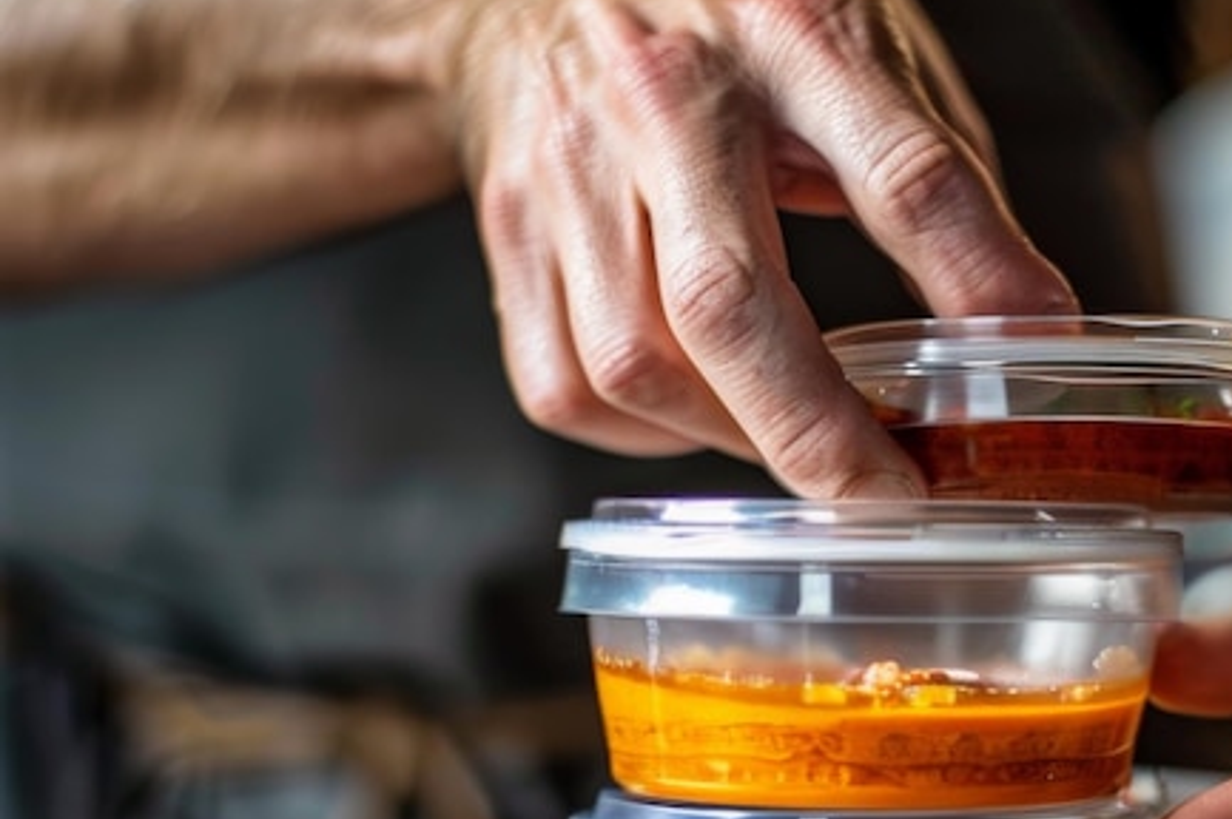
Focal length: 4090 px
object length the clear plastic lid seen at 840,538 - 0.110 m.
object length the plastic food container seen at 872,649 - 0.102 m.
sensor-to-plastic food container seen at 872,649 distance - 0.743 m.
